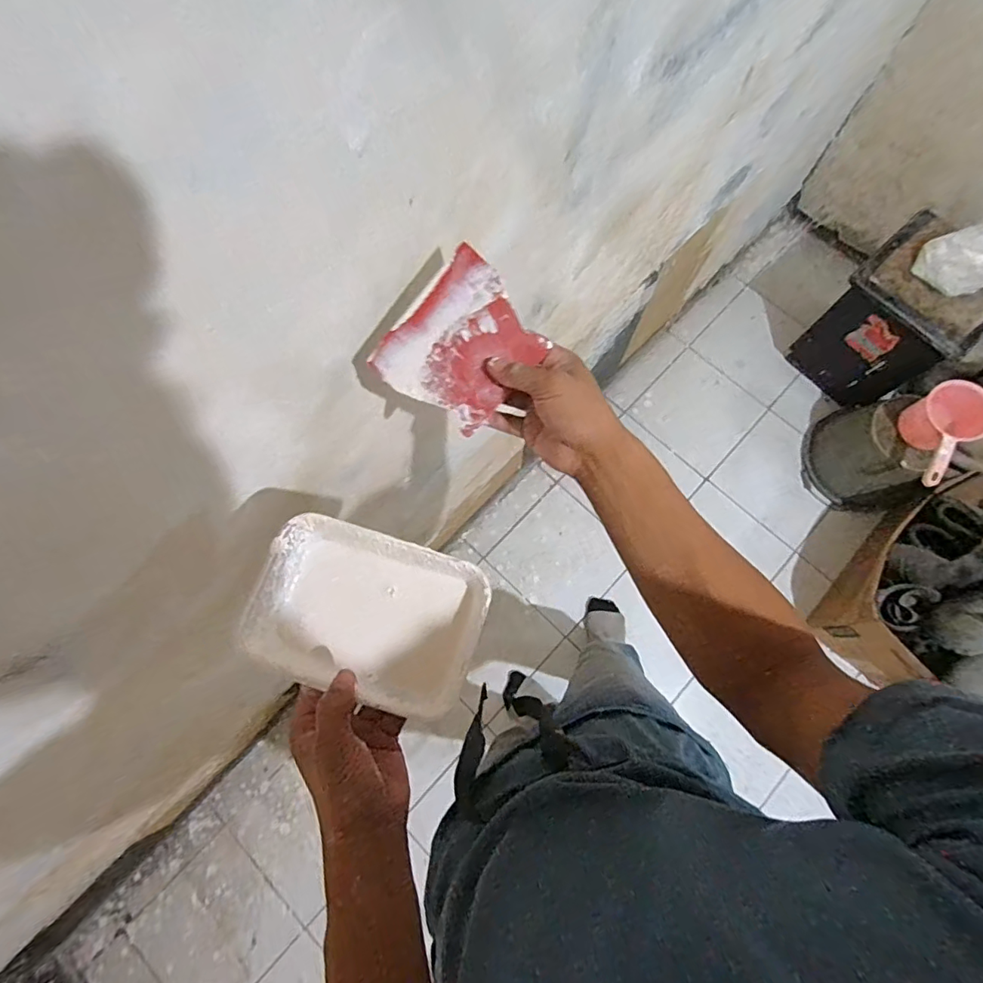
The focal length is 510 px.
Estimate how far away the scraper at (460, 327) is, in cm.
42.9
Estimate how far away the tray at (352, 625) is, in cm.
39.5
